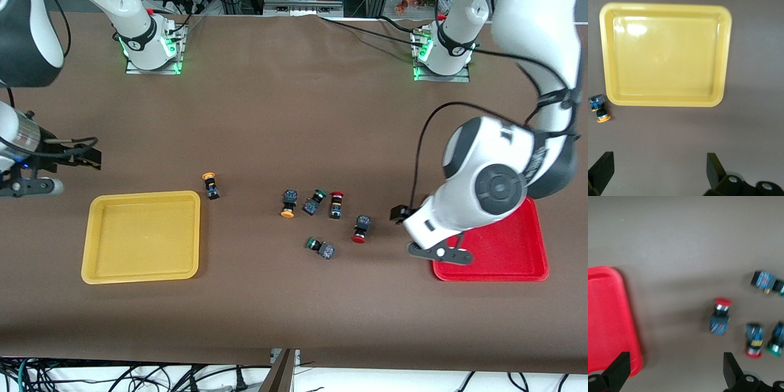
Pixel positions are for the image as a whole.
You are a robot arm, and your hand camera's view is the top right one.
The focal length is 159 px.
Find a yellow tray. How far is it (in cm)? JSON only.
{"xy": [665, 57], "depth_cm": 44.6}
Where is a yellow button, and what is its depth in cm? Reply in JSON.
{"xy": [599, 108], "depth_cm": 45.5}
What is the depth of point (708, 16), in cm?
41.4
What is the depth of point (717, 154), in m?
0.537
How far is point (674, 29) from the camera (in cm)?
42.5
